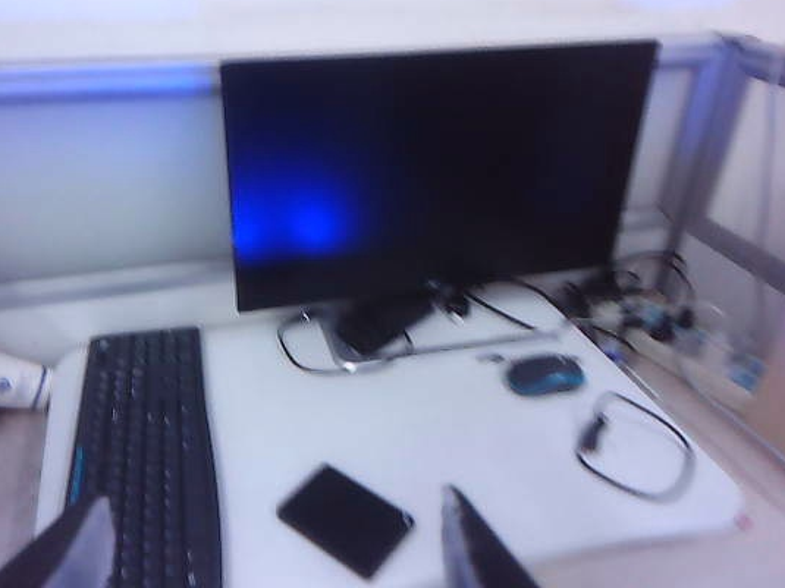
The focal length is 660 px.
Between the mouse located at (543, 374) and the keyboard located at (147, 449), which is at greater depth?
mouse

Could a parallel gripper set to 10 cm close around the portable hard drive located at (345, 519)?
yes

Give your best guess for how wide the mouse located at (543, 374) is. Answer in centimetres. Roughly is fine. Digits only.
5

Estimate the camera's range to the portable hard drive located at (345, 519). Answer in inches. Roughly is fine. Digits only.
26

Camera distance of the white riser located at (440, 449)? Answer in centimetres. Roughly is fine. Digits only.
76

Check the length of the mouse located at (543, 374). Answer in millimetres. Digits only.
97

